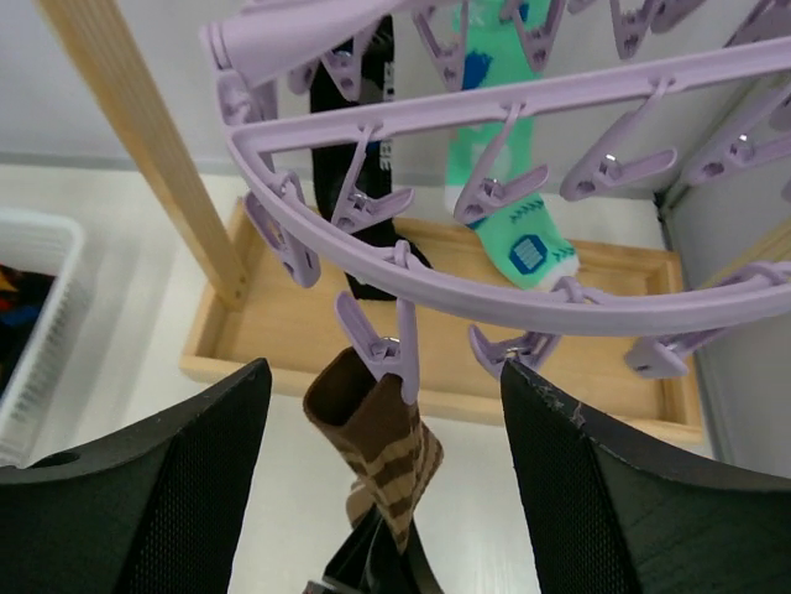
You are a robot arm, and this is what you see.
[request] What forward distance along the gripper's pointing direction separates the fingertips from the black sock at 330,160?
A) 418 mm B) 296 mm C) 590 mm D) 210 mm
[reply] B)
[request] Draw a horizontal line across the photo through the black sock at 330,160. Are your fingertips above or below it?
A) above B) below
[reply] B)
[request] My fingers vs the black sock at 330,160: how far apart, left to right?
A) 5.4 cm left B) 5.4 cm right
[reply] A)
